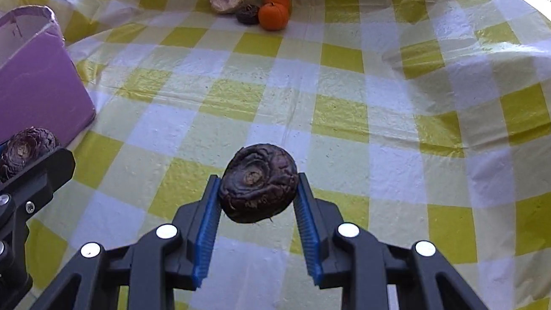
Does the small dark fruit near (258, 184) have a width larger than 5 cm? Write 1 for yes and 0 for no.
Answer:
0
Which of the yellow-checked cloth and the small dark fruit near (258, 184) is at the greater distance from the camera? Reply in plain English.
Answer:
In this photo, of the yellow-checked cloth and the small dark fruit near (258, 184), the more distant one is the yellow-checked cloth.
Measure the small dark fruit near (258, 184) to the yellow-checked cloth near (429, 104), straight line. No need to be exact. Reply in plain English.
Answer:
The distance of the small dark fruit near (258, 184) from the yellow-checked cloth near (429, 104) is about 26 cm.
